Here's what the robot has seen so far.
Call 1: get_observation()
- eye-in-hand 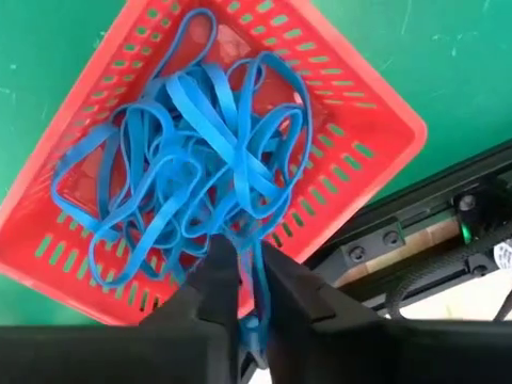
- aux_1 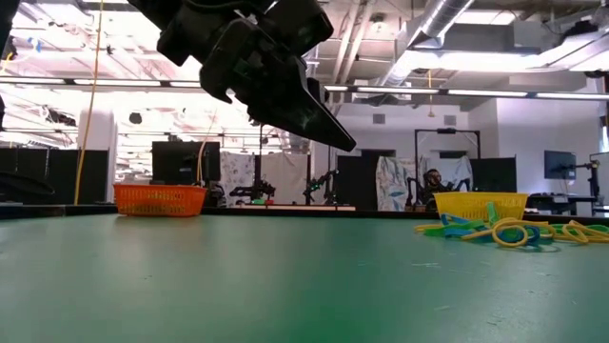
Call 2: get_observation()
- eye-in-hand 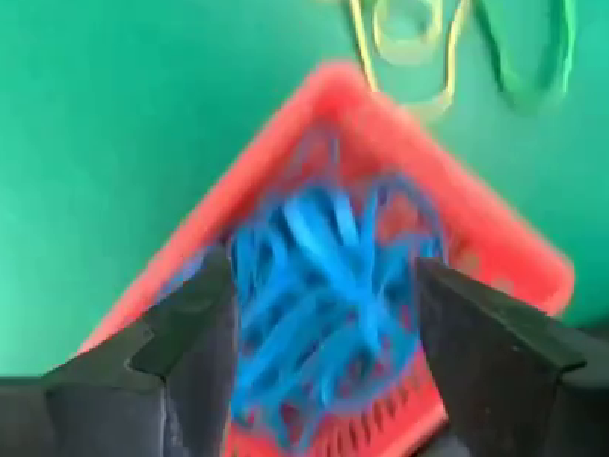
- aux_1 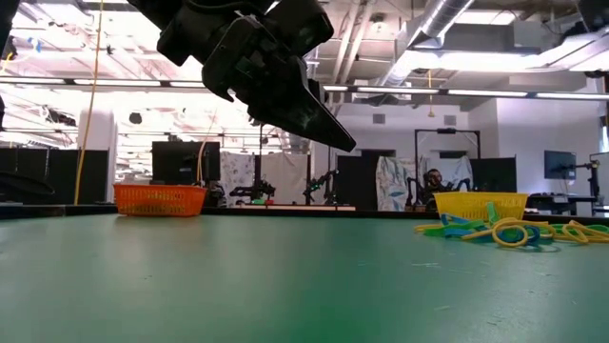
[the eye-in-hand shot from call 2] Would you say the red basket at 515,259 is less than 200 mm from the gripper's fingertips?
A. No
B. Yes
B. Yes
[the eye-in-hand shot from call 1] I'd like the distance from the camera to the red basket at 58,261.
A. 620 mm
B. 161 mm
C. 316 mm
B. 161 mm
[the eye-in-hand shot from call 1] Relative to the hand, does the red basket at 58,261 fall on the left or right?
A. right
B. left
B. left
